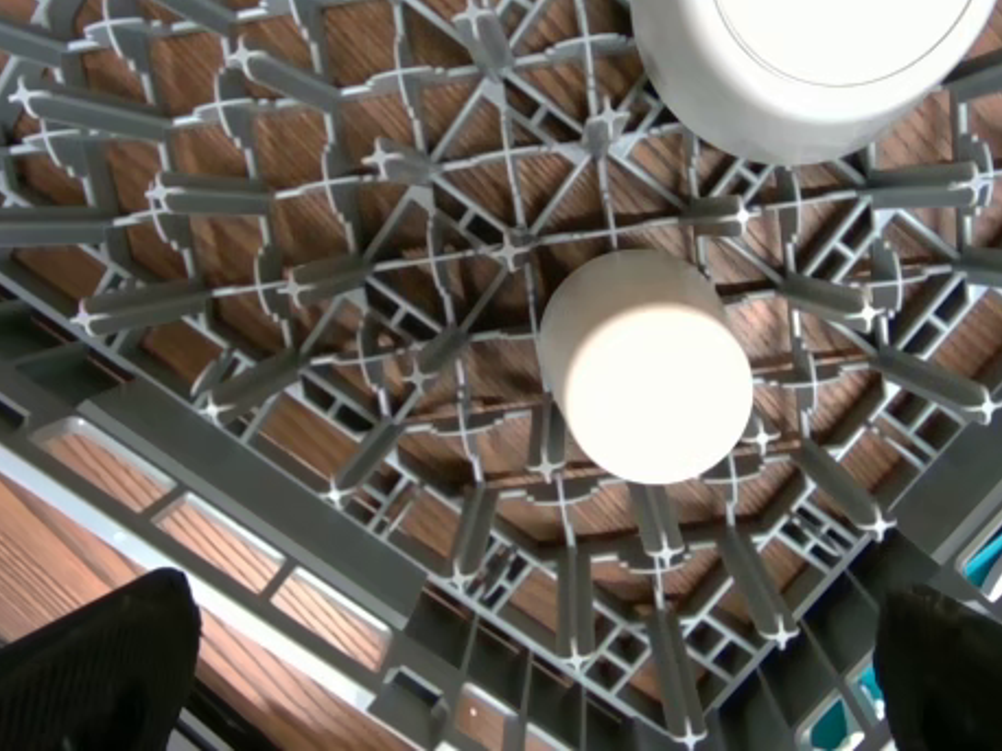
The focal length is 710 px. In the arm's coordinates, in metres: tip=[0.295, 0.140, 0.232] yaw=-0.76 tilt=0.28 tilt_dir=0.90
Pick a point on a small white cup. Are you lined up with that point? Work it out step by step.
Small white cup: at (797, 51)
Where the gripper would land: (548, 390)
Error right in the picture: about 0.073 m
Error up in the picture: about 0.104 m
Picture right, in the arm's axes = (cos(yaw), sin(yaw)) = (cos(-0.76), sin(-0.76)) = (0.725, -0.689)
Picture up, in the arm's axes = (-sin(yaw), cos(yaw)) = (0.689, 0.725)
Move = error right * picture right + error up * picture up = 0.073 * (0.725, -0.689) + 0.104 * (0.689, 0.725) = (0.125, 0.025) m
Target = tip + move = (0.295, 0.140) + (0.125, 0.025) = (0.420, 0.165) m
Distance to move = sqrt(0.125^2 + 0.025^2) = 0.127 m
Lined up (within 0.02 m)? 0.127 >= 0.02, so no
